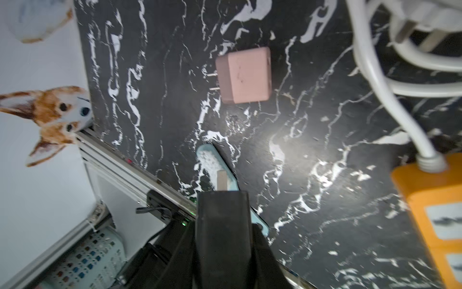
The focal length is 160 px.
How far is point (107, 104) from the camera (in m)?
0.276
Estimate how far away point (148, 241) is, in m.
0.301
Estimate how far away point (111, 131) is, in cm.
30.7
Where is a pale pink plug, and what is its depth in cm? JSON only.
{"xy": [242, 67], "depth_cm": 13.8}
